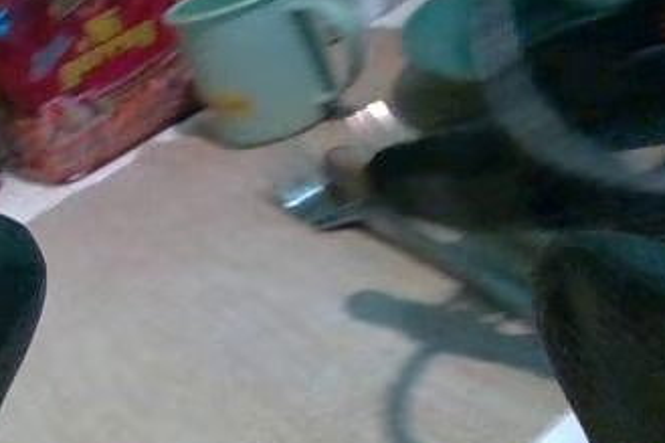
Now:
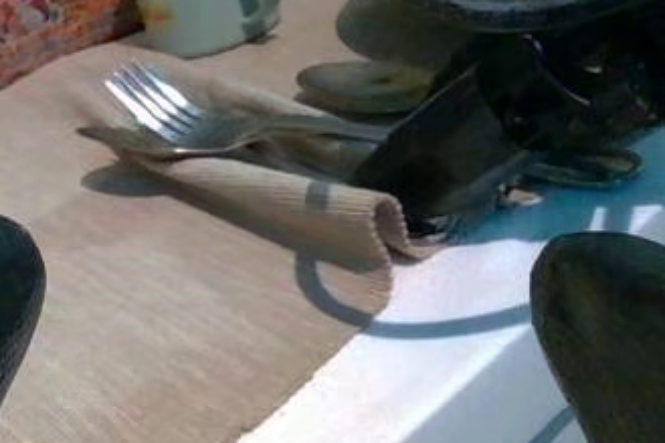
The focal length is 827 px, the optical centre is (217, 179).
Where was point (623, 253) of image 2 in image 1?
on the gripper
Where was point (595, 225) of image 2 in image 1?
out of view
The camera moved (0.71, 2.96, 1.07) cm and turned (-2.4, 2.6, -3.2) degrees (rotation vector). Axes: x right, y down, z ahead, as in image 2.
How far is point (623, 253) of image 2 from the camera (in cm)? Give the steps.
Match in image 1: it moves with the camera, so can't triangulate
Estimated depth ≈ 8.8 cm
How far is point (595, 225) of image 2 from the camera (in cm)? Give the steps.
Match in image 1: out of view, so can't triangulate
Estimated depth ≈ 21.9 cm
